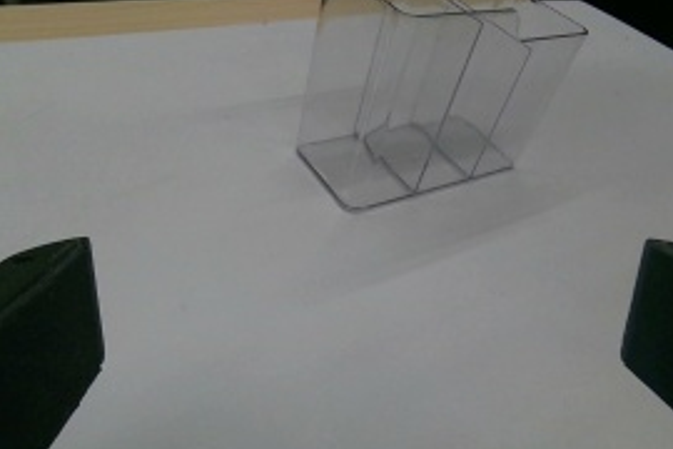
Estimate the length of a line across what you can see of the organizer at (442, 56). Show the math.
Physical size: about 13.1 cm
Opposite edges: (307, 83), (557, 83)
Size in pixels = 557 - 307 = 250 px
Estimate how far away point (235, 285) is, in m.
0.229
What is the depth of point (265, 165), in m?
0.289
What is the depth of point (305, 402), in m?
0.197
